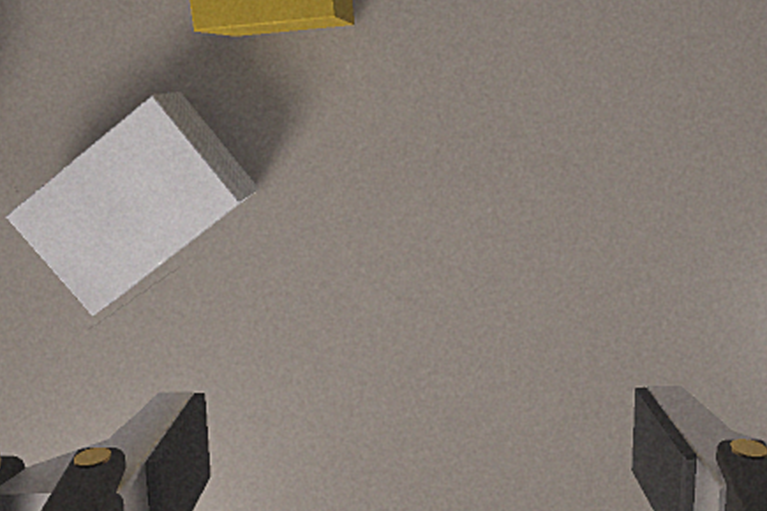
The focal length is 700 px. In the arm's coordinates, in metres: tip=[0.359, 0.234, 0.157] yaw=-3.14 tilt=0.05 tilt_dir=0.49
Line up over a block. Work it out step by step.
Block: at (133, 199)
Spot straight below the gripper: (433, 240)
Gap right in the picture ≈ -0.097 m
Gap up in the picture ≈ 0.020 m
Picture right, in the arm's axes = (cos(yaw), sin(yaw)) = (cos(-3.14), sin(-3.14)) = (-1.000, -0.002)
Picture up, in the arm's axes = (-sin(yaw), cos(yaw)) = (0.002, -1.000)
Move = gap right × picture right + gap up × picture up = -0.097 × (-1.000, -0.002) + 0.020 × (0.002, -1.000) = (0.097, -0.020) m
New position = tip + move = (0.359, 0.234) + (0.097, -0.020) = (0.456, 0.214) m
Length of the move = √(0.097² + (-0.020)²) = 0.099 m
Lined up before moving (within 0.02 m)? 0.099 ≥ 0.02, so no
